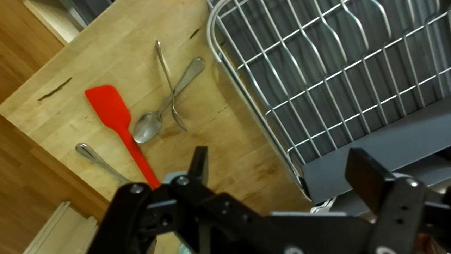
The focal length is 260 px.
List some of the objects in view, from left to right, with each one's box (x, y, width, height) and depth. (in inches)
1. silver spoon: [75, 143, 56, 42]; 20.1 in
2. red spatula: [85, 85, 75, 104]; 18.1 in
3. silver spoon: [133, 57, 72, 86]; 18.4 in
4. silver spoon: [155, 40, 32, 92]; 18.9 in
5. metal dish rack: [207, 0, 244, 204]; 15.9 in

